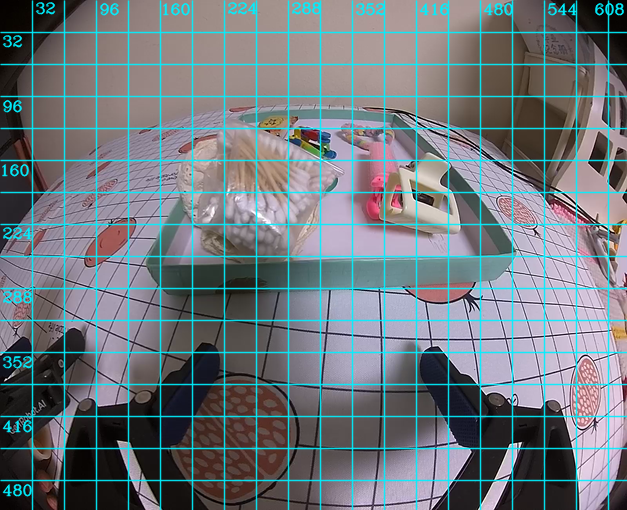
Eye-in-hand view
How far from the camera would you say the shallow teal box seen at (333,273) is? 0.124 meters
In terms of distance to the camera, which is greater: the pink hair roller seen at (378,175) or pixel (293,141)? Pixel (293,141)
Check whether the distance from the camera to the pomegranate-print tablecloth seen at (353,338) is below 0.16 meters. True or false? True
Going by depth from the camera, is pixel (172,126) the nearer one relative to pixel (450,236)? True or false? False
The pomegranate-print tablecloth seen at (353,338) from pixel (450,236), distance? 0.117 meters
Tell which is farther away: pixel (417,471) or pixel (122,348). Pixel (122,348)
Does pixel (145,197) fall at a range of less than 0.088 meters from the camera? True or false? False
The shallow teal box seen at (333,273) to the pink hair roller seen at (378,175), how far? 0.096 meters
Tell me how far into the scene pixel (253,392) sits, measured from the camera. 0.103 meters
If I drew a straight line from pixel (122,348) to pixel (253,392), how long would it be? 0.093 meters
